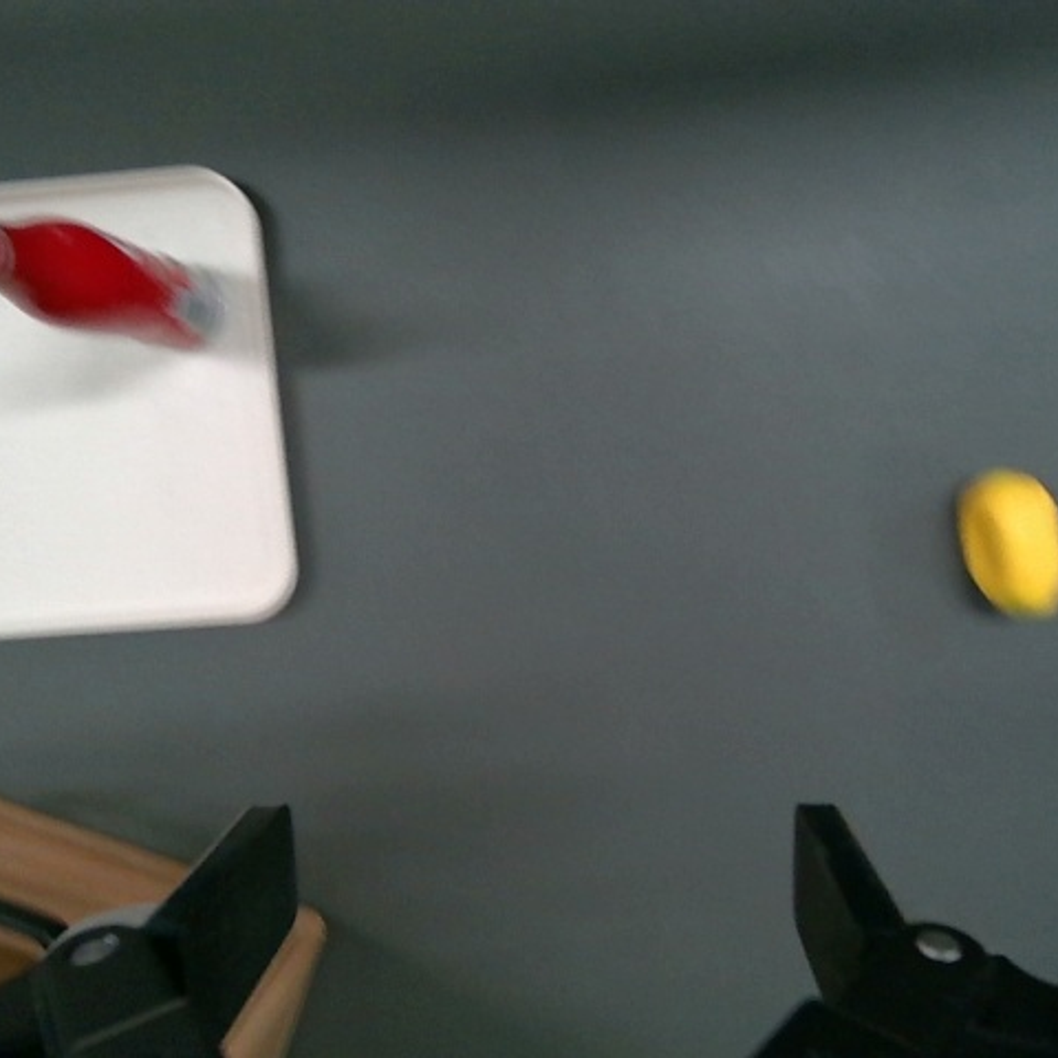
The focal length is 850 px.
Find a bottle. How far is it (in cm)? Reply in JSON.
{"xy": [76, 276], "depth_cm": 38.3}
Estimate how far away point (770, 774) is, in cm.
53.3
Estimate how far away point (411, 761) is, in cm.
53.3
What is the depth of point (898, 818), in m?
0.535
